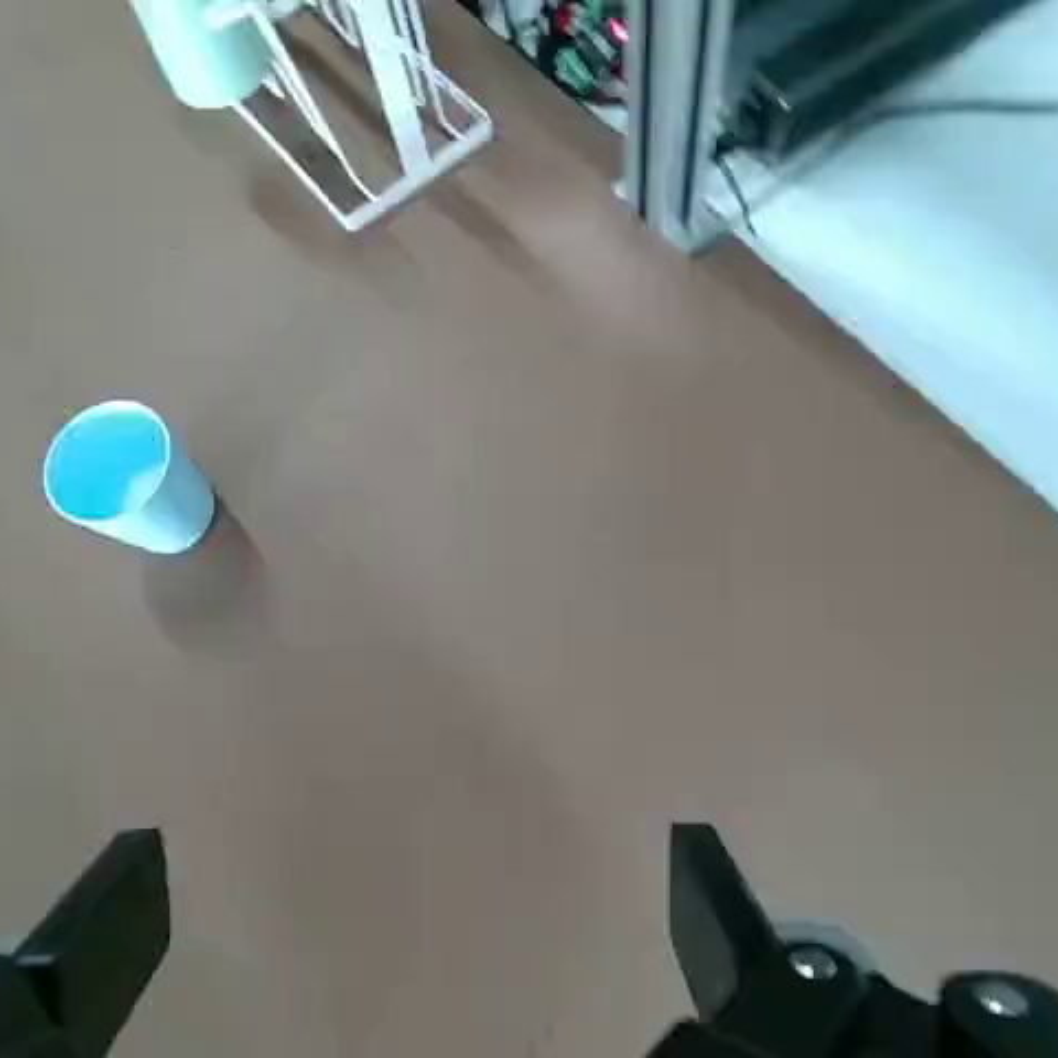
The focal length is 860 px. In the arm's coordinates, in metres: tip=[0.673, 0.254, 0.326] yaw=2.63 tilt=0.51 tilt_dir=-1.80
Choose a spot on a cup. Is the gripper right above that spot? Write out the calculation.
Cup: pixel (128, 477)
Spot straight below the gripper: (550, 854)
Offset right in the picture ≈ -0.254 m
Offset up in the picture ≈ 0.221 m
Picture right, in the arm's axes = (cos(yaw), sin(yaw)) = (cos(2.63), sin(2.63)) = (-0.872, 0.490)
Picture up, in the arm's axes = (-sin(yaw), cos(yaw)) = (-0.490, -0.872)
Move = offset right * picture right + offset up * picture up = -0.254 * (-0.872, 0.490) + 0.221 * (-0.490, -0.872) = (0.113, -0.317) m
Target = tip + move = (0.673, 0.254) + (0.113, -0.317) = (0.786, -0.063) m
Distance to move = sqrt(0.113^2 + (-0.317)^2) = 0.337 m
Lined up (within 0.02 m)? 0.337 >= 0.02, so no
